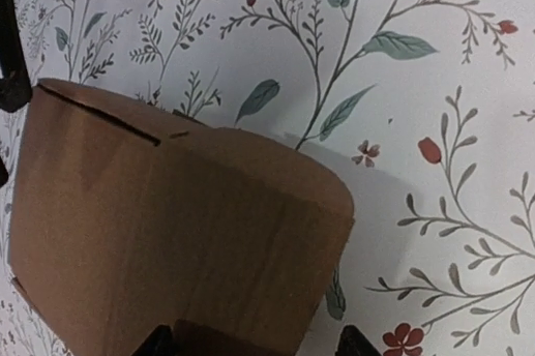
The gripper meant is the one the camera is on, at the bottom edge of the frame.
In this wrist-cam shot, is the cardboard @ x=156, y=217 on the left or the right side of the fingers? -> left
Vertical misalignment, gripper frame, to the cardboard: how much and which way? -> 31 mm up
